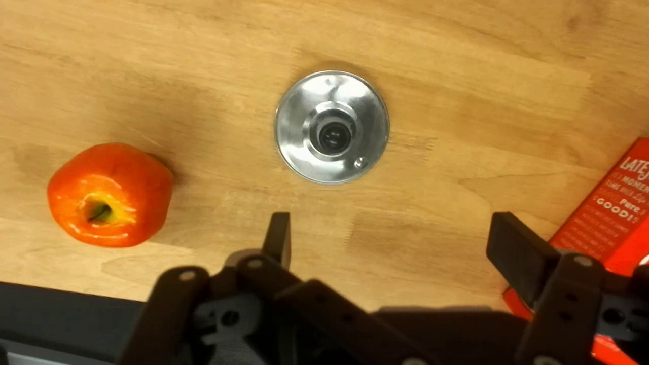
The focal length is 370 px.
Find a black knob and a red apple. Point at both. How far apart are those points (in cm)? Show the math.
Black knob: at (332, 126), depth ~ 30.5 cm
Red apple: at (111, 196), depth ~ 25.3 cm
Difference across the image ~ 16.1 cm
Depth difference = 30.5 - 25.3 = 5.2 cm
Total distance = sqrt(difference across the image**2 + depth difference**2) = sqrt(16.1**2 + 5.2**2) = 16.9 cm
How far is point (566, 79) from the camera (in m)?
0.312
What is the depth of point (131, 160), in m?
0.268
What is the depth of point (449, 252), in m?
0.373
